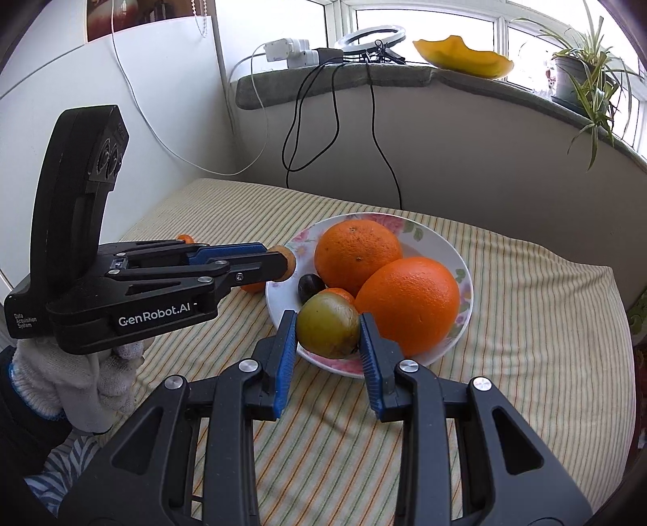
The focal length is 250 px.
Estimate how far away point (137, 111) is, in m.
0.310
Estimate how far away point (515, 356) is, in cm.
16.0
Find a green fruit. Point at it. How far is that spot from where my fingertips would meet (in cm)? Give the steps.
Where the fingertips would meet: at (327, 325), depth ≈ 12.9 cm
Green fruit: at (328, 326), depth ≈ 10.3 cm
Ahead = object depth − fingertip depth = 10.3 − 12.9 = -2.6 cm
Right of the fingertips ≈ 0.0 cm
Down from the fingertips ≈ -0.7 cm
Straight-line distance = √(ahead² + right² + down²) = √((-2.6)² + 0.0² + (-0.7)²) = 2.7 cm
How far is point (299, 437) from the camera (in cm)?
14.2
